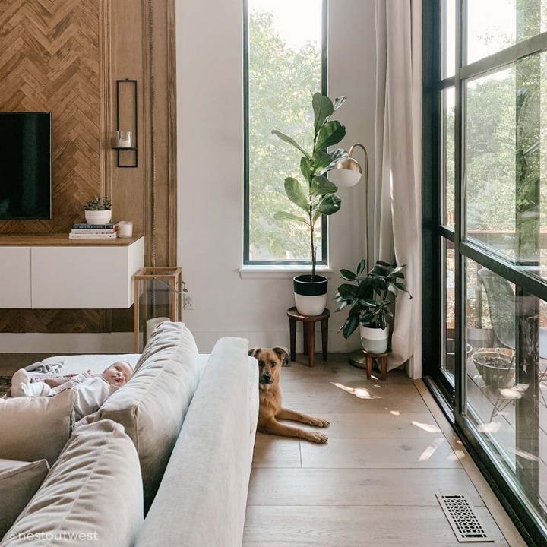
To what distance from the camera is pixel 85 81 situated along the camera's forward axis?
14.3 ft

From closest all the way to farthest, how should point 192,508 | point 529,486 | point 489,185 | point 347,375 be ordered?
point 192,508, point 529,486, point 489,185, point 347,375

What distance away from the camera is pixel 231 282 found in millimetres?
4539

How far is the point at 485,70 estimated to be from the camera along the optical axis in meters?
2.66

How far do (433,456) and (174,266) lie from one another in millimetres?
2325

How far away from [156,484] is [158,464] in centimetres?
4

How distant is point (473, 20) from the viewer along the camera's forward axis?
293cm

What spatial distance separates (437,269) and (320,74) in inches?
63.8

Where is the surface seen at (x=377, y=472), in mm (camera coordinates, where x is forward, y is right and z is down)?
(2752, 444, 852)

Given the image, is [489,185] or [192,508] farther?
[489,185]

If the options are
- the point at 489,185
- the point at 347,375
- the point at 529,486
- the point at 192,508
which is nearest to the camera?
the point at 192,508

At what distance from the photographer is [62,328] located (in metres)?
4.55

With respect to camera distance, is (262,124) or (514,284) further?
(262,124)

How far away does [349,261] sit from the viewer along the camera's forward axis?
14.9 ft

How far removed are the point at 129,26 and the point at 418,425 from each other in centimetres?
317

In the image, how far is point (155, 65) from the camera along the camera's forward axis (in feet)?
14.3

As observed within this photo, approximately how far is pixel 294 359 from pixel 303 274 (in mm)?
597

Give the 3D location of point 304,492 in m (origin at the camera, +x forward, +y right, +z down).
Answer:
(2.58, 0.12, 0.88)

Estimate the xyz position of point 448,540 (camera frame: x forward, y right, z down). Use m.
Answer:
(2.21, 0.60, 0.92)

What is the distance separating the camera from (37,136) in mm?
4301

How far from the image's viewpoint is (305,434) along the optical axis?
3.08 m

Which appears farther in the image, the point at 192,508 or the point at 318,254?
the point at 318,254

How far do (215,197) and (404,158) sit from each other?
53.5 inches
